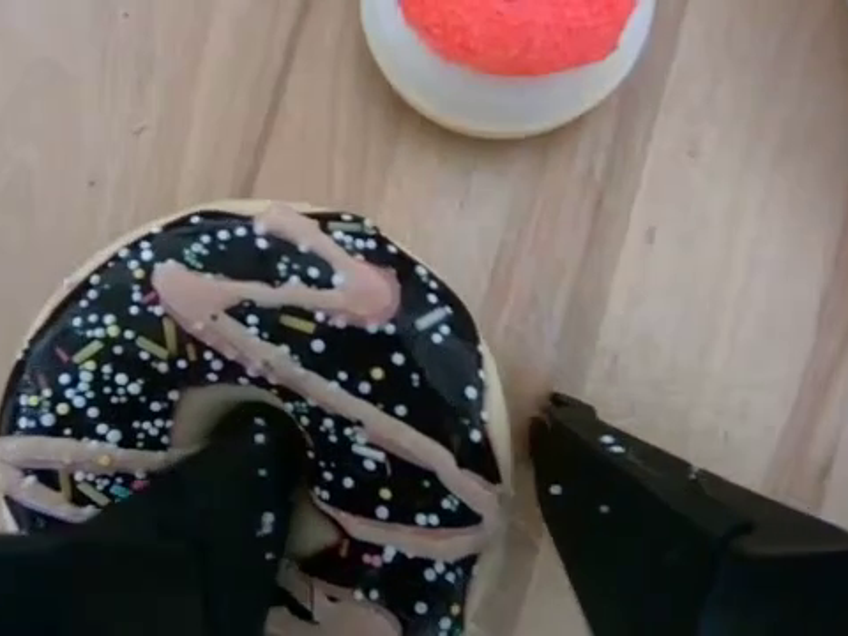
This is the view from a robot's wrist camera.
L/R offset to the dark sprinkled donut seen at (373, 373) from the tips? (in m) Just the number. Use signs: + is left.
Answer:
0.008
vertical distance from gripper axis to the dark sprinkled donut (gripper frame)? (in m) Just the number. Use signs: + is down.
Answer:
-0.023
